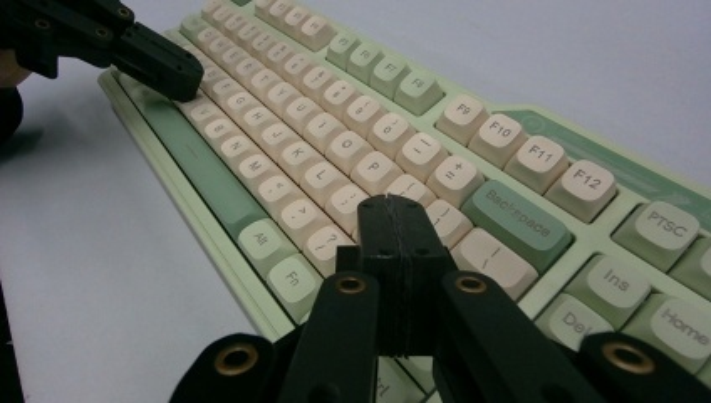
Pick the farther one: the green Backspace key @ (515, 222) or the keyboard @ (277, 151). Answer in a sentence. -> The keyboard is farther.
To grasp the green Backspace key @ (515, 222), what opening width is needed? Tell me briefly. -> Somewhere near 17 millimetres.
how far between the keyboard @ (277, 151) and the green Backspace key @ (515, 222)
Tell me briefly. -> About 109 millimetres.
